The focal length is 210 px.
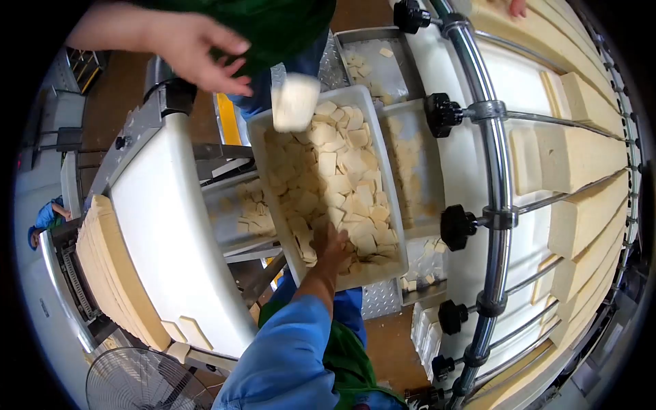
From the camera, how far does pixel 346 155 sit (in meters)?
0.65

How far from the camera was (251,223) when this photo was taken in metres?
1.16

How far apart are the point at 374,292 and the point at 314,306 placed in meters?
0.99

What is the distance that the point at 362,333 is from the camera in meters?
0.73

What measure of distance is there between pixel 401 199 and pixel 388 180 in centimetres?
47.6

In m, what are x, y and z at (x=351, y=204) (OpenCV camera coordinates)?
(0.056, -0.032, 0.703)

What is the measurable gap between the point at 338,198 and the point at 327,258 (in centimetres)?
23.6

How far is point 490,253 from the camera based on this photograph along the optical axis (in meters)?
0.15

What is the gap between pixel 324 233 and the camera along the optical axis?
2.158ft

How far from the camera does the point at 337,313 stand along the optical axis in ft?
2.68

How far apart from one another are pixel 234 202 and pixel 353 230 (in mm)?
785

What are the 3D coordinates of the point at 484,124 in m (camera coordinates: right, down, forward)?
(0.125, -0.075, 0.131)

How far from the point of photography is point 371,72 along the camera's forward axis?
95.5 centimetres

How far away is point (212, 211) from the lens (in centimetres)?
105.9

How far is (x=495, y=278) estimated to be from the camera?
0.502 ft

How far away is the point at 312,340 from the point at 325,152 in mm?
542

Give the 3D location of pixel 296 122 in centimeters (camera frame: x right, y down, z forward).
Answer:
(-5.7, -13.4, 28.5)
